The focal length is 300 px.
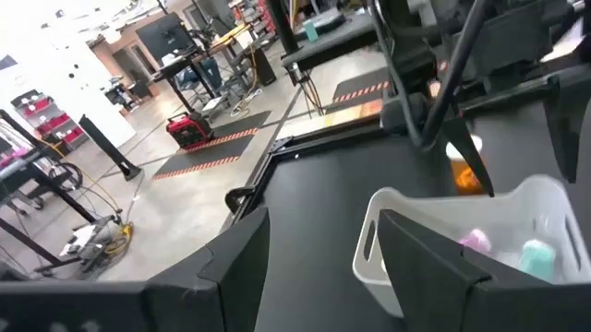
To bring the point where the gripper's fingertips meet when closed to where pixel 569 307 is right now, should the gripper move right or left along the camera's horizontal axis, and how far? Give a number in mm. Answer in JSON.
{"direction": "right", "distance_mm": 26}

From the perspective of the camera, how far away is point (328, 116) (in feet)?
2.709

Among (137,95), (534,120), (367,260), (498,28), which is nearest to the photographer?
(498,28)

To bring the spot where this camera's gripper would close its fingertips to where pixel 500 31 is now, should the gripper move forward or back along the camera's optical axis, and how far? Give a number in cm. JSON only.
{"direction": "forward", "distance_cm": 7.5}

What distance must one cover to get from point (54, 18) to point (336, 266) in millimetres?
5673

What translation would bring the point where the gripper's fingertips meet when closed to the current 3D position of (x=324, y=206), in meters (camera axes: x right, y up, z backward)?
(0.039, -0.050, -0.443)

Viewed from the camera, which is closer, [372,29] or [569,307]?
[569,307]

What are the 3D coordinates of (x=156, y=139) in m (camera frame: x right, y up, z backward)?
(-2.351, 0.485, -4.945)

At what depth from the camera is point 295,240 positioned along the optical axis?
51.5cm

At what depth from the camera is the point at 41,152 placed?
273.0cm

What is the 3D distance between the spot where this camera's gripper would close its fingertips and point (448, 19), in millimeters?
224

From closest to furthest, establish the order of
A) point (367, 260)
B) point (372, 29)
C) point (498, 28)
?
1. point (498, 28)
2. point (367, 260)
3. point (372, 29)

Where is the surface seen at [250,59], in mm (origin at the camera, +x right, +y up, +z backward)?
(-715, 1655, -4506)

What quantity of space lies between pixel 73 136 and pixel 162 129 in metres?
1.379

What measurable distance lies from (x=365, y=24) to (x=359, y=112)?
312 mm

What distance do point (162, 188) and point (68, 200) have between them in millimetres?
902

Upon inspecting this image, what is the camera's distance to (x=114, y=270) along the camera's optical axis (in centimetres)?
243.1

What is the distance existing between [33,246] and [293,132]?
3.252m

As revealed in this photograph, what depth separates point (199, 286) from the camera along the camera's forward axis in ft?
0.182

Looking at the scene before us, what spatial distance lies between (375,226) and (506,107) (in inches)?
14.04

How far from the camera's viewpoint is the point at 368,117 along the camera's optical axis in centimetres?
69.5

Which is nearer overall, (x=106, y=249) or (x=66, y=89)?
(x=106, y=249)

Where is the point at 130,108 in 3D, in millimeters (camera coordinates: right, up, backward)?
(-2984, 1080, -5292)

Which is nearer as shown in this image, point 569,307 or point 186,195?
point 569,307

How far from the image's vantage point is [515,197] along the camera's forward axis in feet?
1.076

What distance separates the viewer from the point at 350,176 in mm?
584

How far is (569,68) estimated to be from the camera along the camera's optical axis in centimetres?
21.6
